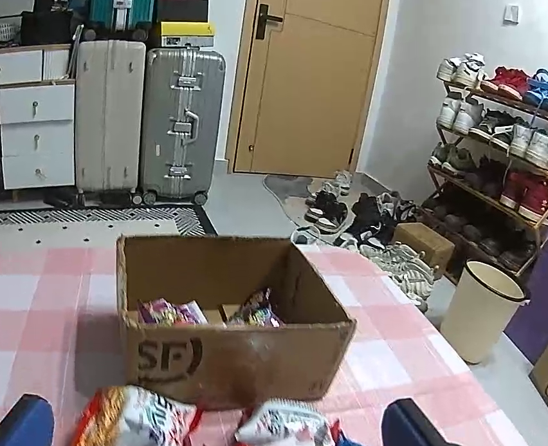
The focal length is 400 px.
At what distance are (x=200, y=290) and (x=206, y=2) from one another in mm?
2013

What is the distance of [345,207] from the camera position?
2356 millimetres

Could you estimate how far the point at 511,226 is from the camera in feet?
6.23

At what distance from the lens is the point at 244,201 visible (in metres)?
2.47

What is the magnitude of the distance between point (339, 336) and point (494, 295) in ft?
3.86

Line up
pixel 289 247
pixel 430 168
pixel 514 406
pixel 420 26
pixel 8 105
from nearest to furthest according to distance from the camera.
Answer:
pixel 289 247 → pixel 514 406 → pixel 8 105 → pixel 430 168 → pixel 420 26

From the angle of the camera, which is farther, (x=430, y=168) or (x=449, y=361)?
(x=430, y=168)

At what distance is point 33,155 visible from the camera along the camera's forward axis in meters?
1.83

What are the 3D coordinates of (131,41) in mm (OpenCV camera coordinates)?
(-692, -970, 1821)

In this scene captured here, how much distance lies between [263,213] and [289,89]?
1018 mm

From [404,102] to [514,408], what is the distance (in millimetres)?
2180

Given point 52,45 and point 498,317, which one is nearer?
point 498,317

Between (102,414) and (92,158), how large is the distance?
76.27 inches

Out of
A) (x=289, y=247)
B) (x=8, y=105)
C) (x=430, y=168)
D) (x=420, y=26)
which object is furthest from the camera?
(x=420, y=26)

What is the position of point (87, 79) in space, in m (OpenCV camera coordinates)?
(-0.922, -0.778, 1.800)

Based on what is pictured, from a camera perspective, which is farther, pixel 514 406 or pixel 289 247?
pixel 514 406

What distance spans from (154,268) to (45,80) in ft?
5.80

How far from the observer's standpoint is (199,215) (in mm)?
2174

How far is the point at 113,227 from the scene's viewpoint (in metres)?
1.90

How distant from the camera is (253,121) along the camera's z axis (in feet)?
9.12

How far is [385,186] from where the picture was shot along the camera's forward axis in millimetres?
2951

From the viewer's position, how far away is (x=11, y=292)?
514mm

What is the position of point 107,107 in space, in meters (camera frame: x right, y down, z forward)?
(-0.845, -0.635, 1.909)
